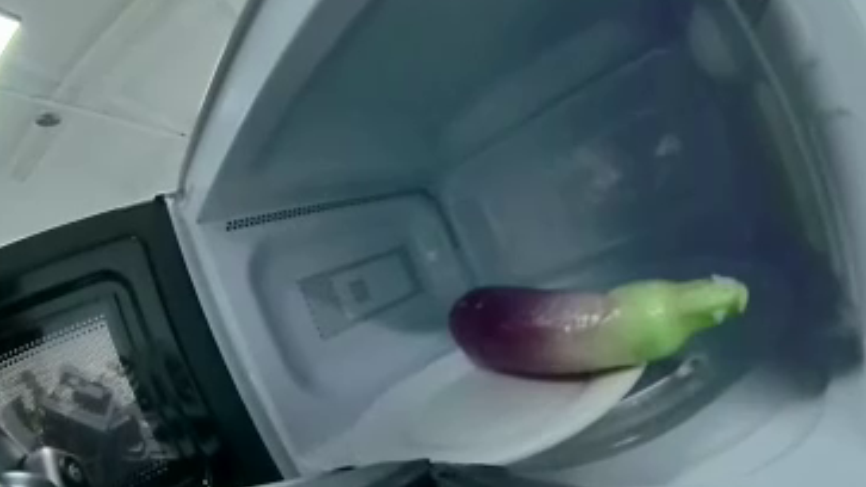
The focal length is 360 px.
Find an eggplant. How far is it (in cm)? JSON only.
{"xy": [535, 333], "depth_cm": 16.1}
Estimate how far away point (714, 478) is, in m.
0.08
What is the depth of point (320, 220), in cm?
28.6
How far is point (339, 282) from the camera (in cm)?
31.2
